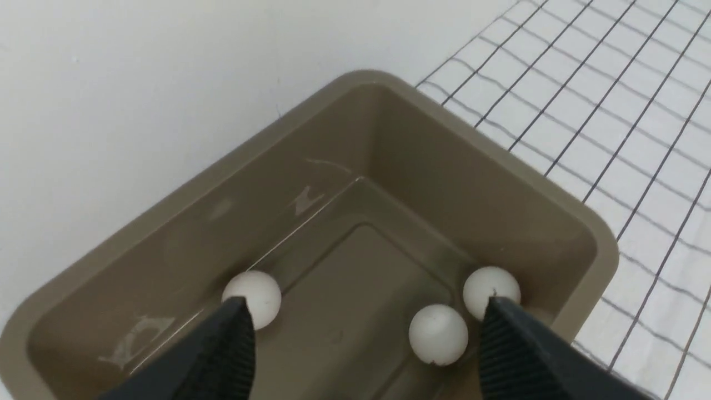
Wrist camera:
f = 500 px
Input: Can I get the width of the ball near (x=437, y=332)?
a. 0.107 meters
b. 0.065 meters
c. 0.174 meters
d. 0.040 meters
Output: d. 0.040 meters
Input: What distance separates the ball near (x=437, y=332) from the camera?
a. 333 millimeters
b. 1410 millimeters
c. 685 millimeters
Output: a. 333 millimeters
